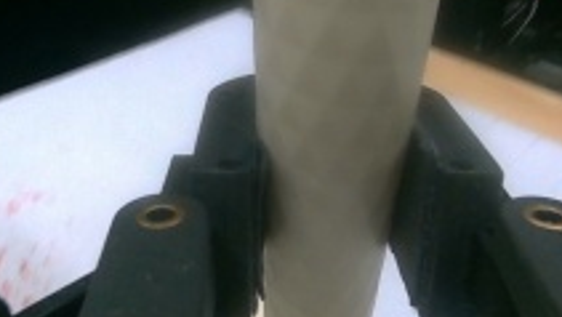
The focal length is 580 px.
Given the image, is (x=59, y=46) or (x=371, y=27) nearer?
(x=371, y=27)

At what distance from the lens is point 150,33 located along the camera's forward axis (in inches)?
52.23

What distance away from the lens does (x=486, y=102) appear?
0.458m

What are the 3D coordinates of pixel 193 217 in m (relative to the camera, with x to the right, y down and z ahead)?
(-0.011, 0.007, 0.071)

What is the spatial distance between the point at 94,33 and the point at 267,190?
4.025 feet

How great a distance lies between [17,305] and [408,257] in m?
0.244

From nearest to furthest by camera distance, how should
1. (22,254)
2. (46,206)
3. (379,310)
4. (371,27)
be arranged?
(371,27)
(379,310)
(22,254)
(46,206)

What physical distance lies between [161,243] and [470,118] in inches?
14.85

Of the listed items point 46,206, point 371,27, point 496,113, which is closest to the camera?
point 371,27

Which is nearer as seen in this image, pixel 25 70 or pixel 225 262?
pixel 225 262

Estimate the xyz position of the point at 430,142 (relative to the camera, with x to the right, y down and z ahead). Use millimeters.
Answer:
(21, -2, 82)

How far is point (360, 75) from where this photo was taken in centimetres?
7.2

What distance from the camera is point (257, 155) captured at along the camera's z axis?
8.1 cm

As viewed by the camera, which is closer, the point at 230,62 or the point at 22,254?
the point at 22,254

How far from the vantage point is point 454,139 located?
8.3 cm

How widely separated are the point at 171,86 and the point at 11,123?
116 mm

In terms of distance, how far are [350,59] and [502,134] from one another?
13.96 inches

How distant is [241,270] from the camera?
8.1 cm

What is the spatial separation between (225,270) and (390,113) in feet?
0.102

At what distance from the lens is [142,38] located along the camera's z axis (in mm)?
1317

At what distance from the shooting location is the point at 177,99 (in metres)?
0.428

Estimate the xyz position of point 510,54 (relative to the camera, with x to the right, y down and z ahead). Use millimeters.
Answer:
(720, -328, 1807)

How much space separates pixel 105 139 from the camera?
1.265 ft
